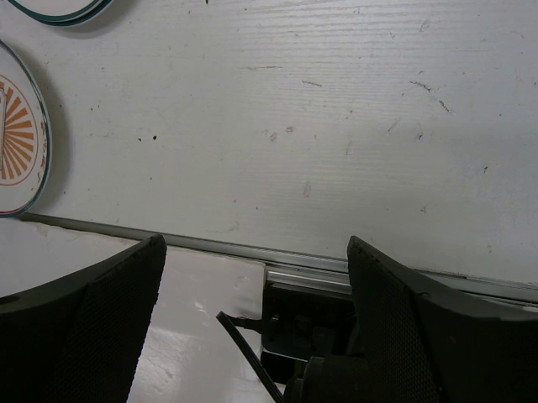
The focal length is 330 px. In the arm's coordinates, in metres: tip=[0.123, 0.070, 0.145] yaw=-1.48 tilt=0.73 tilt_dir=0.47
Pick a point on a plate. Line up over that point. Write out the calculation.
Plate: at (25, 123)
Where the gripper would land: (313, 192)
Error right in the image ≈ -0.318 m
Error up in the image ≈ 0.058 m
Image right, in the arm's axes = (cos(yaw), sin(yaw)) = (cos(-1.48), sin(-1.48)) = (0.091, -0.996)
Image up, in the arm's axes = (-sin(yaw), cos(yaw)) = (0.996, 0.091)
Move = error right × image right + error up × image up = -0.318 × (0.091, -0.996) + 0.058 × (0.996, 0.091) = (0.029, 0.322) m
Goal = tip + move = (0.123, 0.070) + (0.029, 0.322) = (0.152, 0.392) m
Distance to move = √(0.029² + 0.322²) = 0.323 m
Lined up already (within 0.02 m)? 0.323 ≥ 0.02, so no
